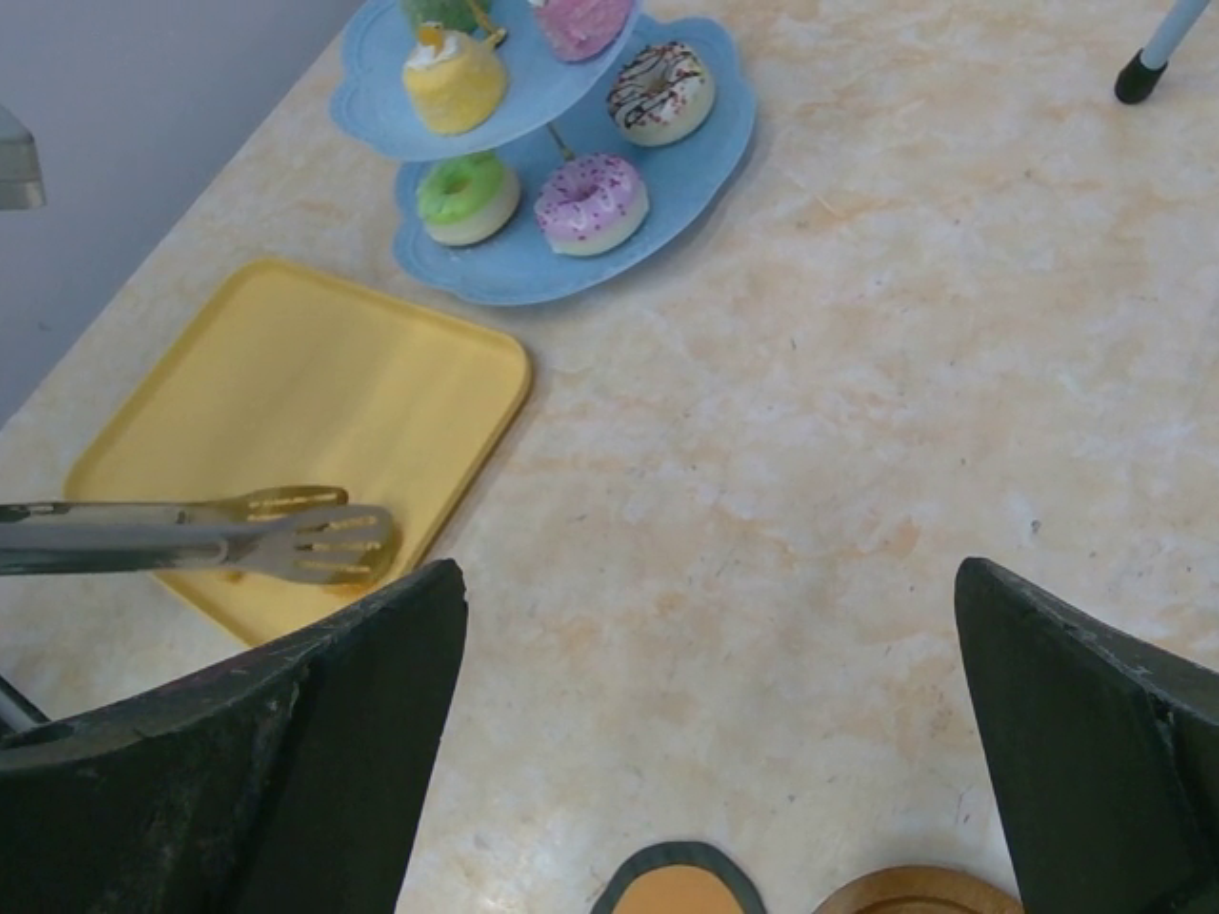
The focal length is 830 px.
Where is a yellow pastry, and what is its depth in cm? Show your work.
Location: (454, 75)
Endpoints: (404, 69), (501, 97)
Span in pixels = √((501 - 404)² + (97 - 69)²) = 101 px
Actual span ≈ 5.2 cm
Depth = focal length · actual span / span in pixels = 830 · 5.2 / 101 = 42.7 cm
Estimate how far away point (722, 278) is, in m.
0.475
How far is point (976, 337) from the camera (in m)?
0.407
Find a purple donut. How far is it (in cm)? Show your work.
Location: (593, 191)
Endpoints: (537, 213), (641, 185)
Span in pixels = √((641 - 537)² + (213 - 185)²) = 108 px
Actual span ≈ 6.6 cm
Depth = focal length · actual span / span in pixels = 830 · 6.6 / 108 = 50.7 cm
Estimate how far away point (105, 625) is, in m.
0.497
